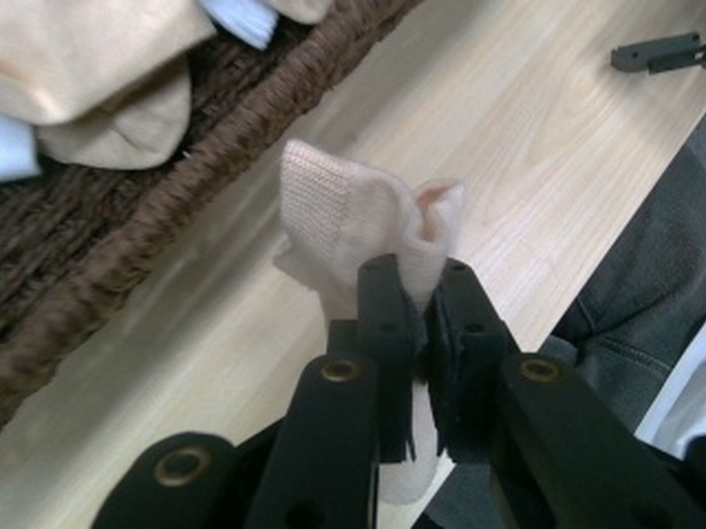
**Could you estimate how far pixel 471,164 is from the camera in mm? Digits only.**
243

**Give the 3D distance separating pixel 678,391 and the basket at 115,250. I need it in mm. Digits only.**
415

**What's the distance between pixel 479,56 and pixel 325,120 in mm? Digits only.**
90

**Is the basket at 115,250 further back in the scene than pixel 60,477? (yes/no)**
No.

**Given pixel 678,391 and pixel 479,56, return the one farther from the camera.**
pixel 678,391

